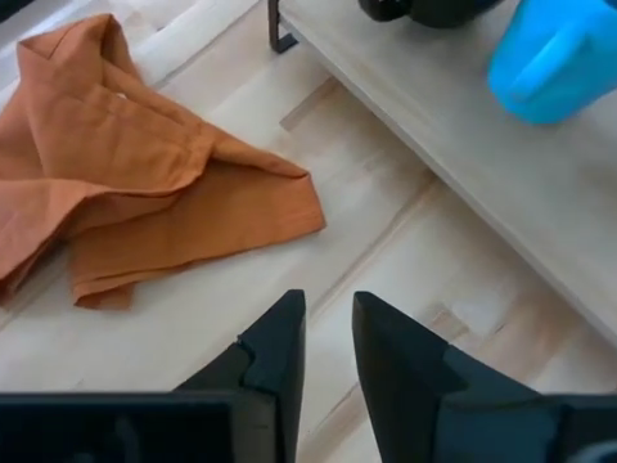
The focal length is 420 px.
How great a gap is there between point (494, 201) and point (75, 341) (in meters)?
0.303

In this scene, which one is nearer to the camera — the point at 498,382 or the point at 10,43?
the point at 498,382

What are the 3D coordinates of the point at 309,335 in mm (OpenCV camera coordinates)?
(0, 74, 296)

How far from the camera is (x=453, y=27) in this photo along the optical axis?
0.973ft

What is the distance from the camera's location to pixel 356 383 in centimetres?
29.0

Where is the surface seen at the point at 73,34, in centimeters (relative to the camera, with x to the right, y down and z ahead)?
(-17.7, -14.9, 30.5)

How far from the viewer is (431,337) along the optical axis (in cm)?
7.6

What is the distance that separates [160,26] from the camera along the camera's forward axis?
1.148ft

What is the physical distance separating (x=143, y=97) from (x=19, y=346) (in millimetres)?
202

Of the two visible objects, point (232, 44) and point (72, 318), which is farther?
point (232, 44)

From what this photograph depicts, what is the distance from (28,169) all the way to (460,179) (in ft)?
0.989

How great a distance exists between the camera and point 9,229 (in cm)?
26.1

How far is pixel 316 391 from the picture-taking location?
287mm

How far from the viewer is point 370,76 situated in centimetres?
30.1

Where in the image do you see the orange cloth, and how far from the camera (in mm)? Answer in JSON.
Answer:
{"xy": [122, 167], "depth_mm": 296}

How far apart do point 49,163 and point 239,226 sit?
139 millimetres

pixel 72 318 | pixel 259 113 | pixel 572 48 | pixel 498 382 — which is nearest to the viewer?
pixel 498 382

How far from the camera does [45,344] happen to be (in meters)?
0.280
